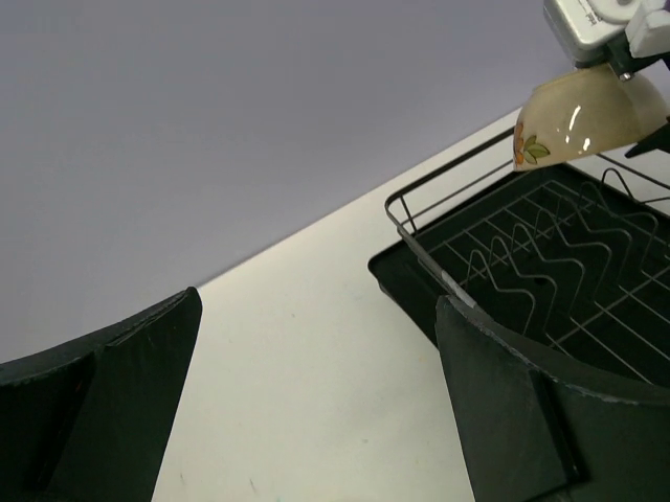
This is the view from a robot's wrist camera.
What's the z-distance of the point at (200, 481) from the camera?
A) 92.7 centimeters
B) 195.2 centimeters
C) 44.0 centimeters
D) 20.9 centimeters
C
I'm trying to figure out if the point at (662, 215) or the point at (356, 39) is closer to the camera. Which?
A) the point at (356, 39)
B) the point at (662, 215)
B
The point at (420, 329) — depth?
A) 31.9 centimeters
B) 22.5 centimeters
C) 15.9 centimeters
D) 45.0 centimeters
D
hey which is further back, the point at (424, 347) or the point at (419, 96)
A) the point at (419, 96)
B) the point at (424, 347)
A
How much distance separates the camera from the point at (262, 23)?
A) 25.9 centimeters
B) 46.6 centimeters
B
